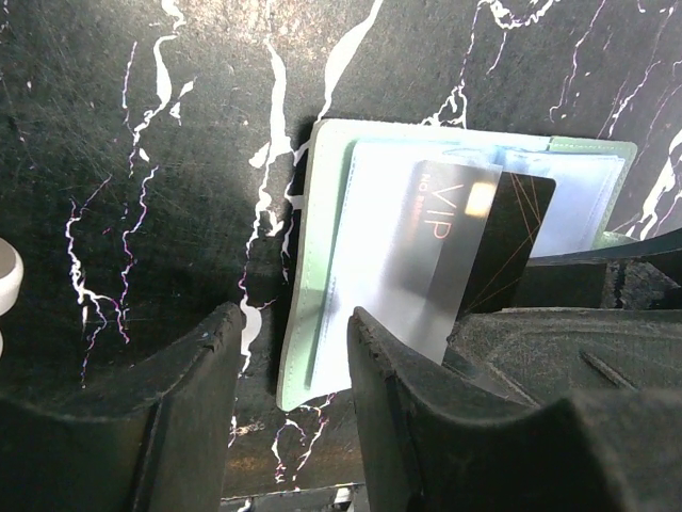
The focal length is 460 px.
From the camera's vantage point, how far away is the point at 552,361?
0.450 ft

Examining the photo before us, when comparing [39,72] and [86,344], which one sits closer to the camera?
[39,72]

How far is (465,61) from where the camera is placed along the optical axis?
152 mm

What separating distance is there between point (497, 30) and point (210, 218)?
11.0 centimetres

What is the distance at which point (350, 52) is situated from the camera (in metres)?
0.13

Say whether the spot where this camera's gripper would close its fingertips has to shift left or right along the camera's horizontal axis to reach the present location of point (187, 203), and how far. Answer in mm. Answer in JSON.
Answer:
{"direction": "left", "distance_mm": 27}

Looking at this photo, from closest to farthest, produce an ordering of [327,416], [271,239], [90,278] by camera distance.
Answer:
[90,278] → [271,239] → [327,416]

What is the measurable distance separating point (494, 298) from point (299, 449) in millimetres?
101

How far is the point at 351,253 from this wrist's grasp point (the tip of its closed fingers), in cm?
2.9

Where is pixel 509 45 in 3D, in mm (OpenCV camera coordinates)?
(56, -70, 159)

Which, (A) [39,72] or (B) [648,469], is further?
(A) [39,72]

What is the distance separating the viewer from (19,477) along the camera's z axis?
3.6cm

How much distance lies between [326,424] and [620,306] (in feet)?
0.40

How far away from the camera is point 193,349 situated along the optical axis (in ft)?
0.33

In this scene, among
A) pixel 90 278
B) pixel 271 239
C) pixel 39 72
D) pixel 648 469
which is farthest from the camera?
pixel 271 239

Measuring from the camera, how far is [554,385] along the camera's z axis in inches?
5.47

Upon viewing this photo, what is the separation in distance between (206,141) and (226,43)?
0.99 inches

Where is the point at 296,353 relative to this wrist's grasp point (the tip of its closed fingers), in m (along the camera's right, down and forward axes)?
(0.000, 0.015, 0.013)

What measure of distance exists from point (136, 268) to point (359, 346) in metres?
0.07

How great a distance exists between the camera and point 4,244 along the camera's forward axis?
100 mm

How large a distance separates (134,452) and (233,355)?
81 mm

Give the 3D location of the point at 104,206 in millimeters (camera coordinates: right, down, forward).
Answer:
(-61, -13, 115)

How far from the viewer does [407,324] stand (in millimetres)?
179

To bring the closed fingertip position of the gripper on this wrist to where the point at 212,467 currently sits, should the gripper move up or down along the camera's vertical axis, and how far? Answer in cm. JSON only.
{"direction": "down", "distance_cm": 2.8}

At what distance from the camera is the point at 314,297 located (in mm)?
155

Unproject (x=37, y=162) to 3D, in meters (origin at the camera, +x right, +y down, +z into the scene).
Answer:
(-0.072, -0.022, 0.103)

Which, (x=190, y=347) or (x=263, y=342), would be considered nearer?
(x=190, y=347)
